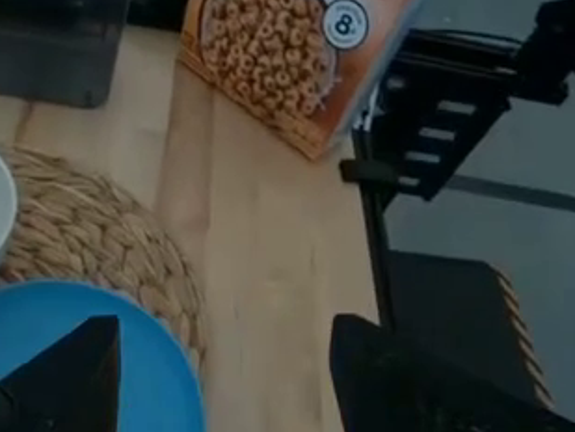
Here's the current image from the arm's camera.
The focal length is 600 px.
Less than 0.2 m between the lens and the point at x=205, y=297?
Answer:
no
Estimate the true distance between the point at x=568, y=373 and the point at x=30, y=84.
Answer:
1.59 m
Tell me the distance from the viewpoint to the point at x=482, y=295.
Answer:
1.49 m
